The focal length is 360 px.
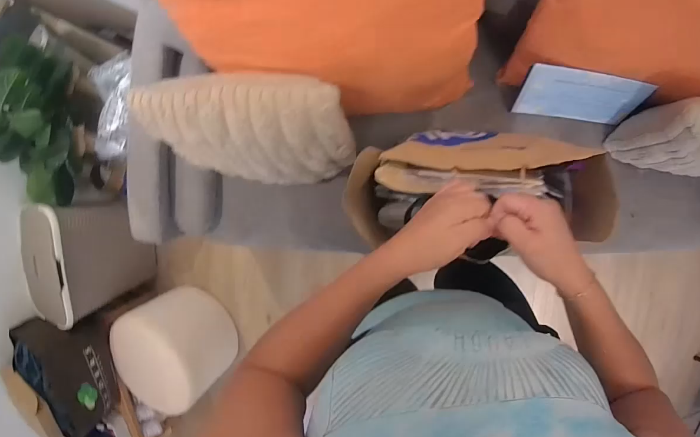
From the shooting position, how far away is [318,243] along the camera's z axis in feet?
3.117

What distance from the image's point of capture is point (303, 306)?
0.359 m

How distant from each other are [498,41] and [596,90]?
0.259 m

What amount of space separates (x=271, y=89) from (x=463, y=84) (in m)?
0.434

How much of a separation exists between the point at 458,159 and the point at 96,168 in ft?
5.259

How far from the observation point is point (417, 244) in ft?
1.079

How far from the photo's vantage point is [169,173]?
856 millimetres

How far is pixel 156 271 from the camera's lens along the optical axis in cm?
143.8

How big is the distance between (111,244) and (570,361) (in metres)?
1.378

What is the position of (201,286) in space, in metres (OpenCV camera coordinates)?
(-0.646, 0.299, 1.468)

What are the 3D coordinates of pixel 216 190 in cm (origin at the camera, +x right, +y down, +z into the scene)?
(-35.9, -7.0, 92.6)

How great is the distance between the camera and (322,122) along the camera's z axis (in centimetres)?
54.0

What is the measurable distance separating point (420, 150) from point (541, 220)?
0.697 ft

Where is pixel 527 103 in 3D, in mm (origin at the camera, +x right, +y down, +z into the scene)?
(385, -249, 696)

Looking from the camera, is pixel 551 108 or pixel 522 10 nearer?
pixel 522 10

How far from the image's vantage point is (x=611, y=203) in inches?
15.22

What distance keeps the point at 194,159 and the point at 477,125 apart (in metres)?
0.629

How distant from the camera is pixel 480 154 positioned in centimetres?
45.0

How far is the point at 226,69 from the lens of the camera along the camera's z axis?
56.3 cm
